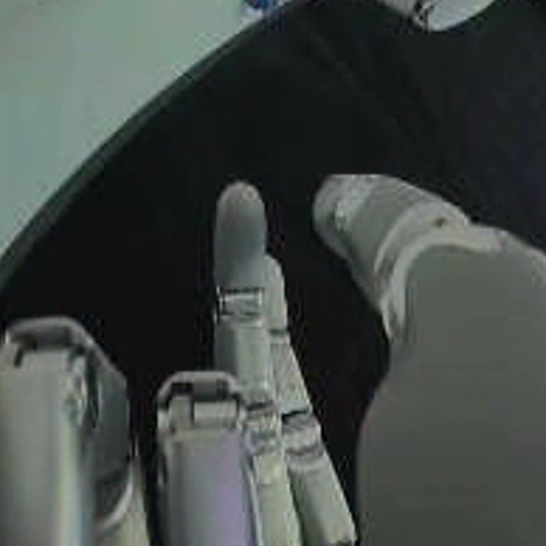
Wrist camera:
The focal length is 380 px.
Q1. what depth is the spot at pixel (57, 119) at
Report lengths in inches. Tell me briefly.
A1. 7.5 inches, roughly.

Q2. Let me know the depth of the spot at pixel (52, 161). Report lengths in inches. Tell me briefly.
A2. It's roughly 8.1 inches from the lens.

Q3. distance camera the spot at pixel (122, 77)
Report lengths in inches. Tell me briefly.
A3. Depth: 8.7 inches.

Q4. Could you estimate how far the spot at pixel (40, 218) is from the camera, in inches? Tell me briefly.
A4. I'd say 9.0 inches.

